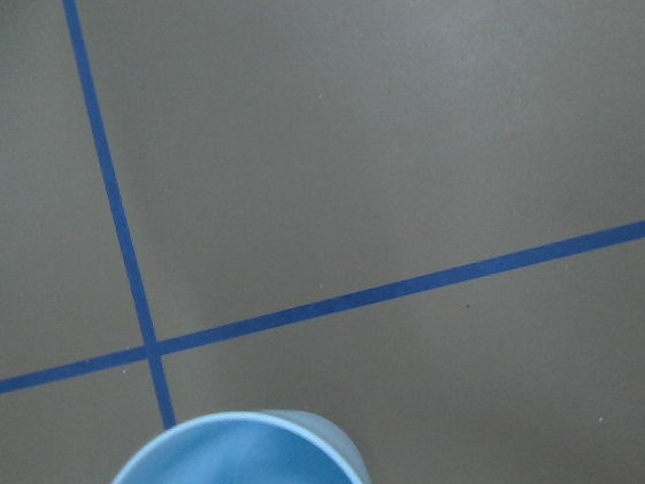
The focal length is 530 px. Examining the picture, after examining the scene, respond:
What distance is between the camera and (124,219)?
1.264 feet

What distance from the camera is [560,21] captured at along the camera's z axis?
32.7 cm

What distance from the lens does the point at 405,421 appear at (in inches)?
13.31

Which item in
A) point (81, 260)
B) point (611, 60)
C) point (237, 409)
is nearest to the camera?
point (611, 60)

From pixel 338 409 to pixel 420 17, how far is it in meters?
0.262

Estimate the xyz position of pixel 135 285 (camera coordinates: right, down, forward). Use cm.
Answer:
(-13.4, 3.1, 38.1)

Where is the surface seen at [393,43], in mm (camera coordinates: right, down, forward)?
(47, -131, 348)

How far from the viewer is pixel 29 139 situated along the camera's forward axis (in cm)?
40.4

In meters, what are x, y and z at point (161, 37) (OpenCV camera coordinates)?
(-0.116, -0.148, 0.384)

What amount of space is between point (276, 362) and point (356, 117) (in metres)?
0.172

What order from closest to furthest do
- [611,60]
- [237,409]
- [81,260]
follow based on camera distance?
1. [611,60]
2. [237,409]
3. [81,260]

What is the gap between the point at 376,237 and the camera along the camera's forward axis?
34.6cm

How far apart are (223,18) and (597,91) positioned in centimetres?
25.2

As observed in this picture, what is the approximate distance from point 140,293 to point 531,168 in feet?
0.910

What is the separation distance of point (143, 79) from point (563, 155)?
0.292 metres

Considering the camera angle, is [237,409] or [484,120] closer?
[484,120]

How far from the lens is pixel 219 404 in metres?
0.365

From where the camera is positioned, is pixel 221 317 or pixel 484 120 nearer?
pixel 484 120

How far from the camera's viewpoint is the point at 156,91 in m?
0.383

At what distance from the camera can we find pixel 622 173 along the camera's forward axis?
316mm

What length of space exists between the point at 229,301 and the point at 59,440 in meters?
0.167

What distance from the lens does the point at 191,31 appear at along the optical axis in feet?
1.244

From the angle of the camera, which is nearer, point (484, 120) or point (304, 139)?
point (484, 120)
